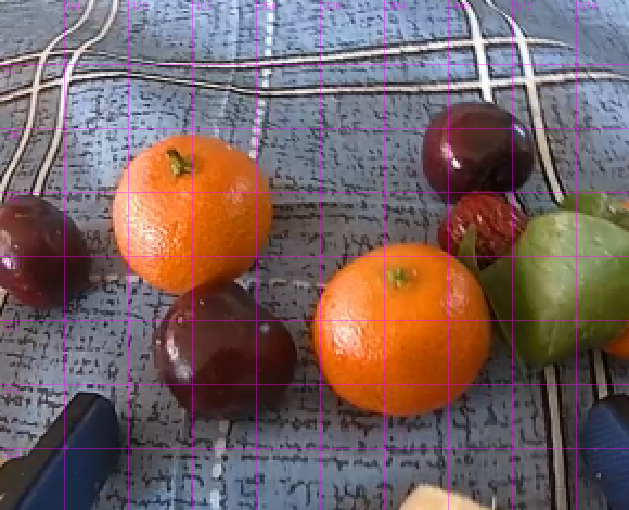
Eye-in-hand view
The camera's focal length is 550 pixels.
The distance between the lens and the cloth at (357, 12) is 180 mm.
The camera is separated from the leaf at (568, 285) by 99 mm.
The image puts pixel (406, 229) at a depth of 138 mm.
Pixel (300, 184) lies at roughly 146 mm from the camera.
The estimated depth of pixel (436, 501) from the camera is 78 mm.
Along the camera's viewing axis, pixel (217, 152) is 123 mm out.
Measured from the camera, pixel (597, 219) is 96 mm away.
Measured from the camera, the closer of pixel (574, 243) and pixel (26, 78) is pixel (574, 243).
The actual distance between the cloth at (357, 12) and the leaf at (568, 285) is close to 127 mm.
